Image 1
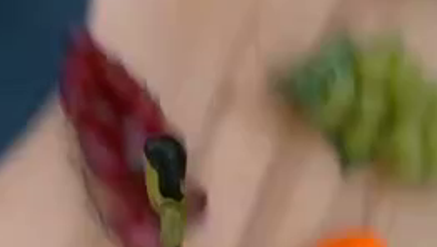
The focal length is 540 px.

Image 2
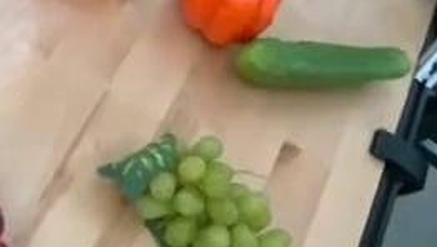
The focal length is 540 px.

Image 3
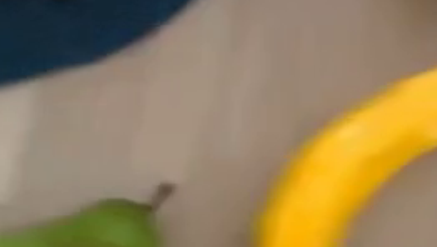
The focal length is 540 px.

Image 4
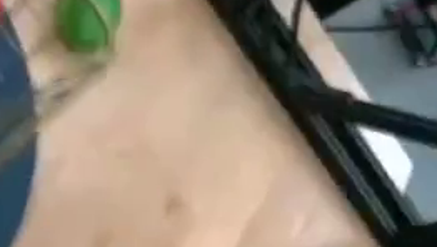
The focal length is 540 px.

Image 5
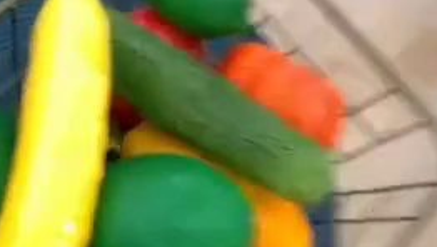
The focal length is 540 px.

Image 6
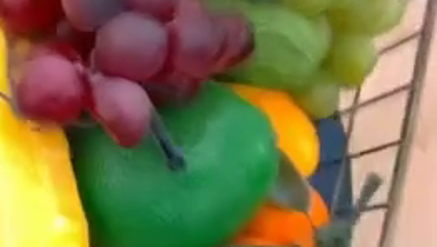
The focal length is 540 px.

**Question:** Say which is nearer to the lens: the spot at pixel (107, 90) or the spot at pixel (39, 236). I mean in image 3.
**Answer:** The spot at pixel (39, 236) is in front.

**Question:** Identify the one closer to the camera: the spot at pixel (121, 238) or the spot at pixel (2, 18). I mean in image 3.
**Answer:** The spot at pixel (121, 238) is closest.

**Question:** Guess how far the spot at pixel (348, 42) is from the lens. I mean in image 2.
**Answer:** About 52.7 cm.

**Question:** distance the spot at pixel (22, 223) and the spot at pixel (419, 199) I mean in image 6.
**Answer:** roughly 31.5 cm

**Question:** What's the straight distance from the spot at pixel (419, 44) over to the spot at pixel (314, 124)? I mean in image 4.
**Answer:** About 291.5 cm, straight-line.

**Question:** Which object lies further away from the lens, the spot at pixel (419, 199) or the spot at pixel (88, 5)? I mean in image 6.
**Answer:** The spot at pixel (419, 199) is deeper.

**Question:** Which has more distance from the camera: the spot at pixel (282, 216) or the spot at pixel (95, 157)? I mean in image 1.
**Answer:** The spot at pixel (282, 216).

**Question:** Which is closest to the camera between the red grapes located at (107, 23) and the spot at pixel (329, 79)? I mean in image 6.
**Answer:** It looks like the red grapes located at (107, 23) is nearer.

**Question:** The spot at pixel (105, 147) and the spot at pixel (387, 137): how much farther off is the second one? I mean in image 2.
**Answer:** That's about 12.1 cm.

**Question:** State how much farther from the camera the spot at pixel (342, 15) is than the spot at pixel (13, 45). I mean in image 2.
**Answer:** Around 16.7 cm deeper.

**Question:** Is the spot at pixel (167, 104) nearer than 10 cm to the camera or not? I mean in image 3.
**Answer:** no

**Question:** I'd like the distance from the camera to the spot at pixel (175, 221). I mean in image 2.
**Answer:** Looks like 35.1 cm.

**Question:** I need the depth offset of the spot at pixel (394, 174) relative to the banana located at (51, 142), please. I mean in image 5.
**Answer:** Roughly 26.7 cm farther from the camera.

